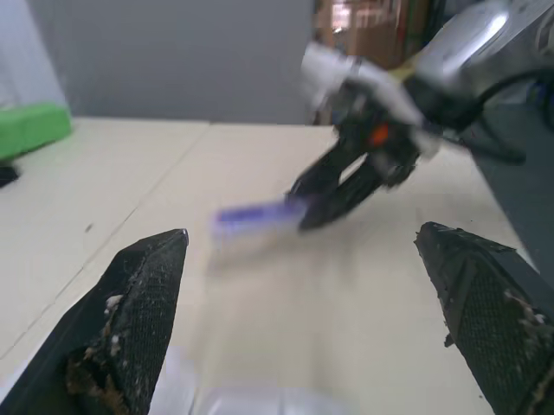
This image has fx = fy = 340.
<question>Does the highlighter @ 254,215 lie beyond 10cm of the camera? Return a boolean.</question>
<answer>true</answer>
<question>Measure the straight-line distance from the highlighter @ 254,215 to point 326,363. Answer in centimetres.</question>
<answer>12.1cm</answer>
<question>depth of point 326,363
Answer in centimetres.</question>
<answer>22.9cm</answer>
